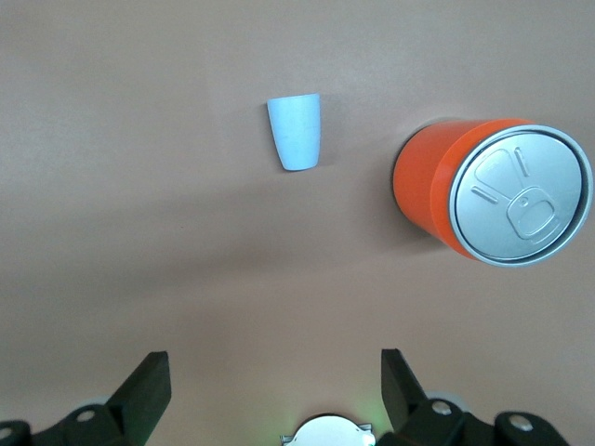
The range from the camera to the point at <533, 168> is 391 mm.
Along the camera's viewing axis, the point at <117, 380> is 678 mm out.
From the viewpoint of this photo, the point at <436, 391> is 699 mm away.
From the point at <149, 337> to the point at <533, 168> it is 655 mm.
